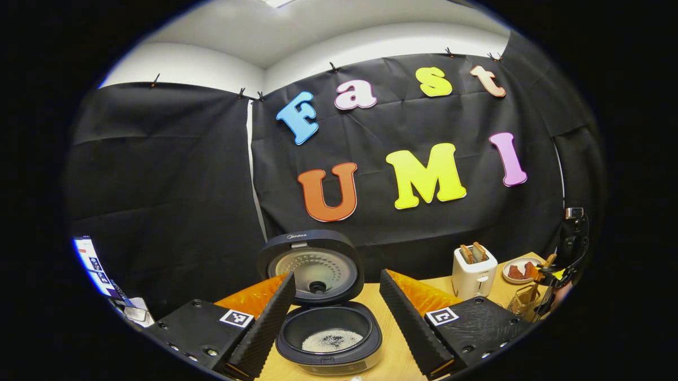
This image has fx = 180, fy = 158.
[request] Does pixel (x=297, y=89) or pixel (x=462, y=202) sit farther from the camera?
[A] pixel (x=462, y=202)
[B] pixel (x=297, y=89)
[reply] [B]
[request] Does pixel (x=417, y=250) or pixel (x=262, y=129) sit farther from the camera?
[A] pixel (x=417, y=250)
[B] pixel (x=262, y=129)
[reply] [B]
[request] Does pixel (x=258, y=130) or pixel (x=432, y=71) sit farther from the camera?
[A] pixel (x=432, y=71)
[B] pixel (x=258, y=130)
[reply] [B]
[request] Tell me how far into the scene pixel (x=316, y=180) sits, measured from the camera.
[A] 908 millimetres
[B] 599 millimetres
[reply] [A]
